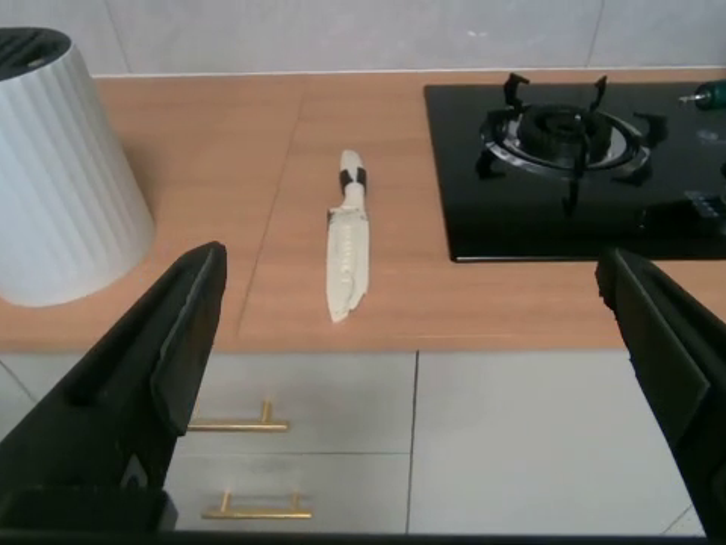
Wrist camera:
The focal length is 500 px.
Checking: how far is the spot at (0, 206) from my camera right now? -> Approx. 38.3 cm
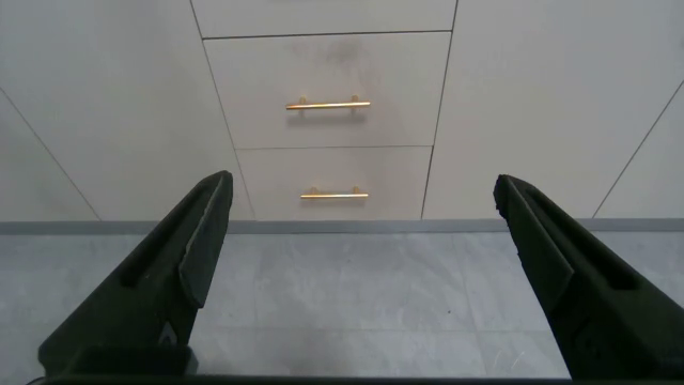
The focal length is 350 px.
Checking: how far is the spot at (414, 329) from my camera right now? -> Approx. 74.3 cm
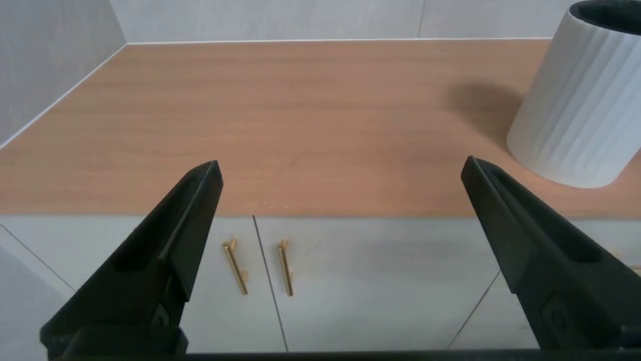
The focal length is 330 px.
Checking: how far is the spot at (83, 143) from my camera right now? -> Approx. 53.6 cm
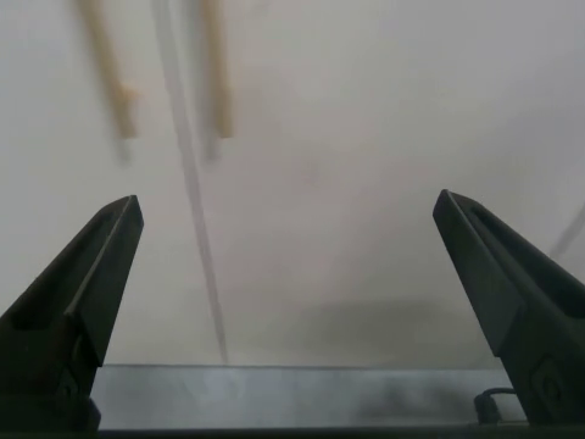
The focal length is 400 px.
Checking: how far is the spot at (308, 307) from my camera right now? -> Approx. 52.2 cm
